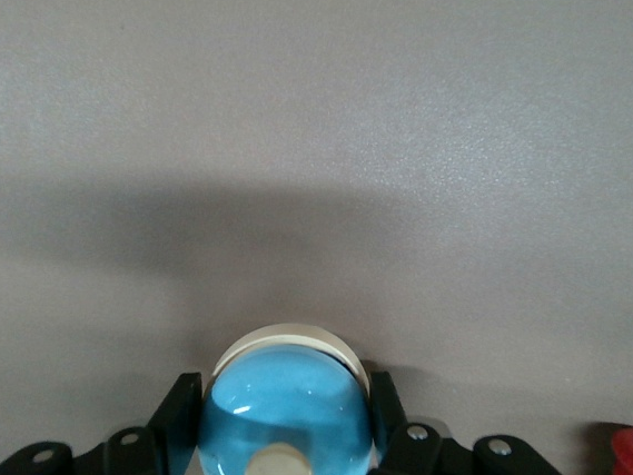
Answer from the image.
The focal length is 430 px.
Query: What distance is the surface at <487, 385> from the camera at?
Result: approx. 15.7cm
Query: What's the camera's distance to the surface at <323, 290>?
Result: approx. 15.6cm
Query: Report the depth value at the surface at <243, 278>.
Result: approx. 15.6cm
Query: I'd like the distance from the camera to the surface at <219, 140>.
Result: approx. 15.1cm
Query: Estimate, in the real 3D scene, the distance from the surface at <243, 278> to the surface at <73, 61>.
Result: approx. 9.8cm
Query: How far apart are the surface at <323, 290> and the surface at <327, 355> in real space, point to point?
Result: approx. 2.3cm
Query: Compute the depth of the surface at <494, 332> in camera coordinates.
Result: approx. 15.5cm
